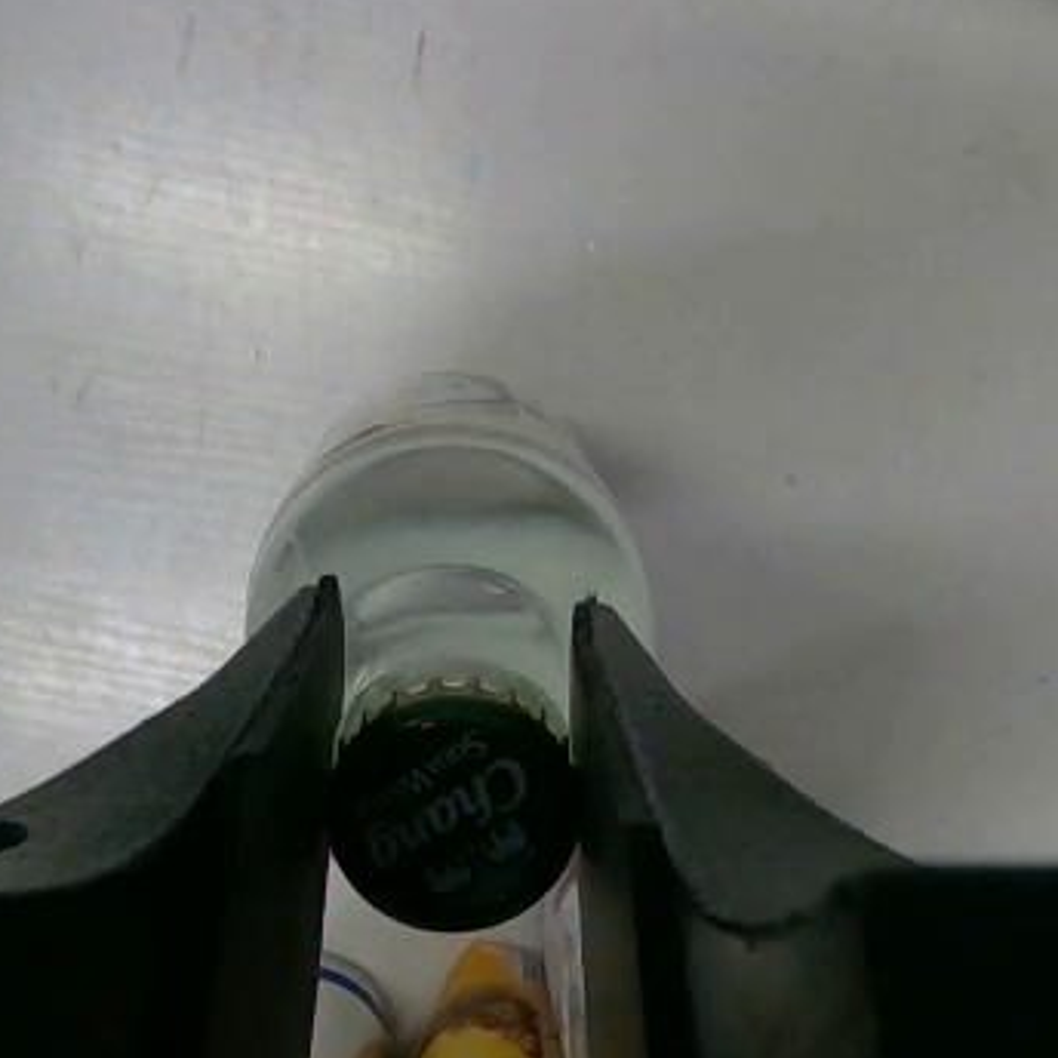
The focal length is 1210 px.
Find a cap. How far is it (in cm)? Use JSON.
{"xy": [453, 795], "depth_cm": 8.6}
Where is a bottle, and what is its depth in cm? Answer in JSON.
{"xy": [462, 521], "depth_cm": 16.7}
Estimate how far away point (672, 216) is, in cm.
34.8
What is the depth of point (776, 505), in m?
0.359
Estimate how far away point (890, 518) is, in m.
0.361
